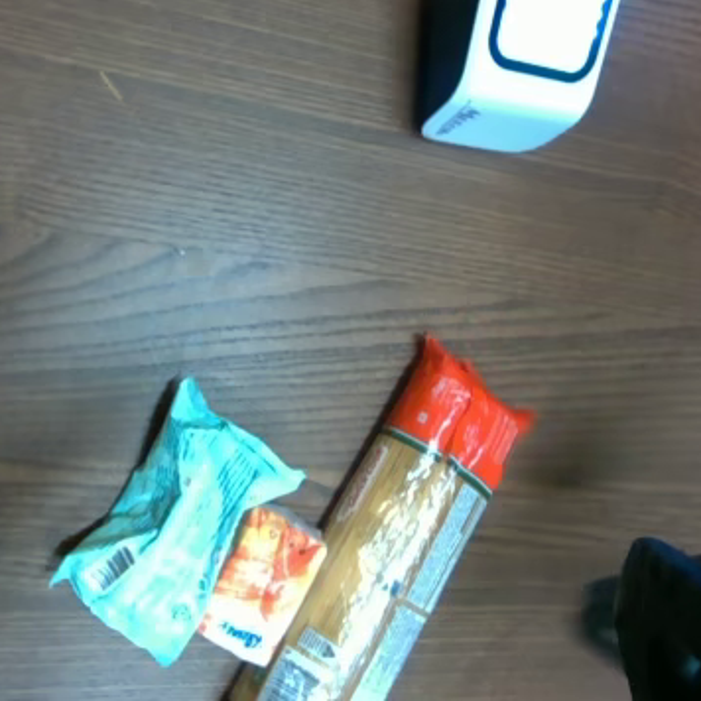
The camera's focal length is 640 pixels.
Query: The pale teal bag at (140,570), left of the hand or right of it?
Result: left
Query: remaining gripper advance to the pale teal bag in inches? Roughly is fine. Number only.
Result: 7
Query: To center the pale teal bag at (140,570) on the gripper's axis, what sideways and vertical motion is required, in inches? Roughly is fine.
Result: left by 3, down by 7
